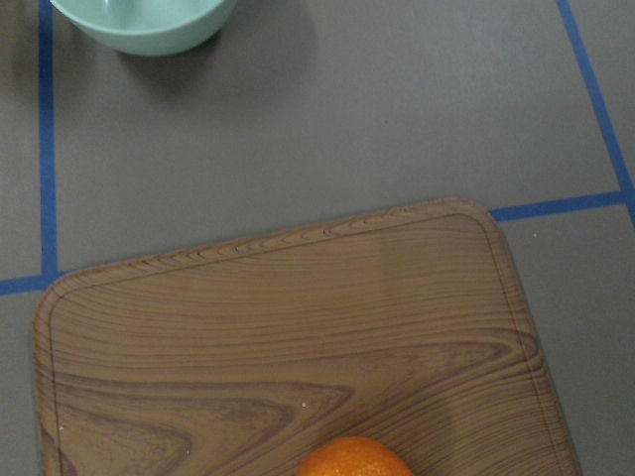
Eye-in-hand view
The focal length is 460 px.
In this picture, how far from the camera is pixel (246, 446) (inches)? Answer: The distance between the lens and pixel (246, 446) is 10.5 in.
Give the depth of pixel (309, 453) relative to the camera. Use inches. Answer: From where the picture was taken, pixel (309, 453) is about 10.5 in away.
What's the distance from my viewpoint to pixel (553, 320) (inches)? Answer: Pixel (553, 320) is at a depth of 11.9 in.
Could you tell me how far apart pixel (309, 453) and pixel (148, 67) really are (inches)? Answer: The distance of pixel (309, 453) from pixel (148, 67) is about 11.3 in.
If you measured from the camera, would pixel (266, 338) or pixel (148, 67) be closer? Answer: Between pixel (148, 67) and pixel (266, 338), the nearer to the camera turns out to be pixel (266, 338).
